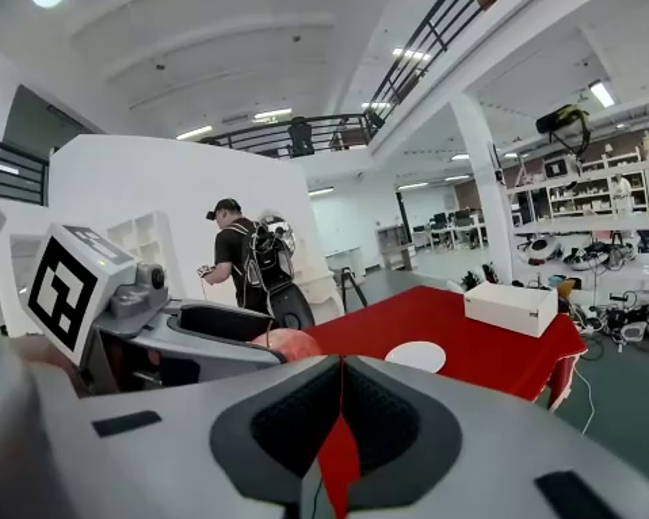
distance from camera to the surface at (235, 193)? Answer in a sentence.
Answer:
The depth at the surface at (235, 193) is 223 cm.
distance from camera to the surface at (472, 332)? Answer in a sentence.
Answer:
The depth at the surface at (472, 332) is 47 cm.
distance from camera to the surface at (207, 123)? Answer in a sentence.
Answer:
The depth at the surface at (207, 123) is 586 cm.
distance from camera to the surface at (392, 228)? Answer in a sentence.
Answer:
The depth at the surface at (392, 228) is 517 cm.
distance from camera to the surface at (259, 136)? Answer in a sentence.
Answer:
The depth at the surface at (259, 136) is 378 cm.
distance from camera to the surface at (344, 133)? Answer in a sentence.
Answer:
The depth at the surface at (344, 133) is 420 cm.
Please determine how far apart the surface at (207, 123) and the surface at (259, 136) are. Answer in a sentence.
Answer:
The Euclidean distance from the surface at (207, 123) to the surface at (259, 136) measures 399 cm.
Need depth of the surface at (374, 262) from the camera. Answer in a sentence.
Answer:
The surface at (374, 262) appears at a camera distance of 525 cm.
